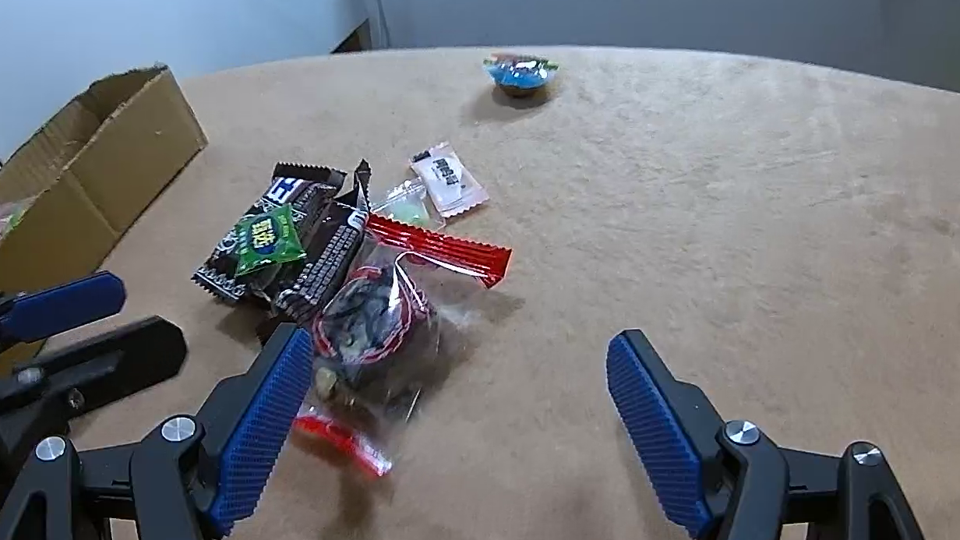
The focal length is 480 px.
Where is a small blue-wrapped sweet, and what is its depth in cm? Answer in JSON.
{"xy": [520, 75], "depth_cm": 25.0}
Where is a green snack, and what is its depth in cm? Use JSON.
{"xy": [268, 238], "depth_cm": 16.8}
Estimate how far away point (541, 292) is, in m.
0.169
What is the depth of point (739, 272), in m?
0.154
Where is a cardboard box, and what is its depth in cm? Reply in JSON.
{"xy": [104, 157], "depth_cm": 23.0}
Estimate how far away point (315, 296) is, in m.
0.150
